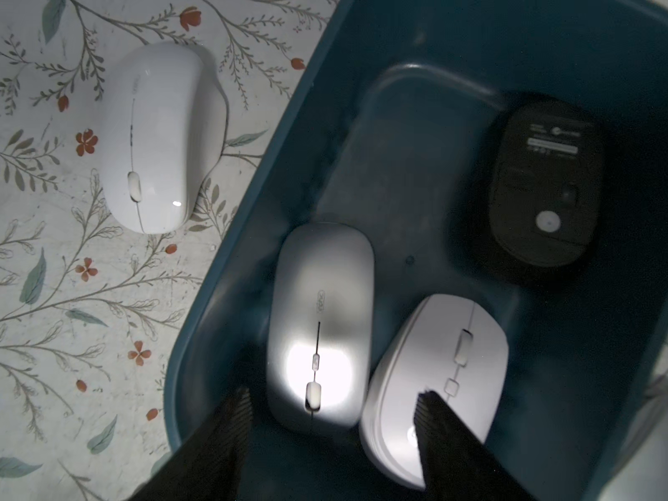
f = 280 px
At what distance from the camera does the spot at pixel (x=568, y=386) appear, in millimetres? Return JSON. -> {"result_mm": 129}
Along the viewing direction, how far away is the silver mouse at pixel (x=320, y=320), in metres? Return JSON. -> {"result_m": 0.148}
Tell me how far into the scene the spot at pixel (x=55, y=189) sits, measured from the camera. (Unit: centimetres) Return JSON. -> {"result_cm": 18.7}
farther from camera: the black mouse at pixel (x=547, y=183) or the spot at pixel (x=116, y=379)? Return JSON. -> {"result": "spot at pixel (x=116, y=379)"}
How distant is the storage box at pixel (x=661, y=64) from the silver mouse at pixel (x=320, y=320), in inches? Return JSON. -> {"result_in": 7.2}
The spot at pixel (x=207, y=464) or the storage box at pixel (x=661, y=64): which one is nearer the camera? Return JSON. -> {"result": "spot at pixel (x=207, y=464)"}
